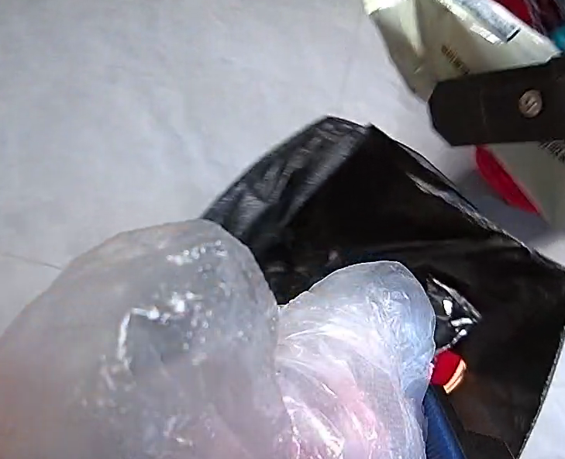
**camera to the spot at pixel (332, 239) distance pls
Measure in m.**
~0.556 metres

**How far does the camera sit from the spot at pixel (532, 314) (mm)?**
~455 millimetres

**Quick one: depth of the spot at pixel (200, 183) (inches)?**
~27.1 inches

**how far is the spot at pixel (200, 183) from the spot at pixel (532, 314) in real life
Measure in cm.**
~47.6 centimetres

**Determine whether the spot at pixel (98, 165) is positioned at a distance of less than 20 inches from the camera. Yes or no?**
no

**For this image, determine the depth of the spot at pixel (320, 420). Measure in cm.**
~8.0 centimetres

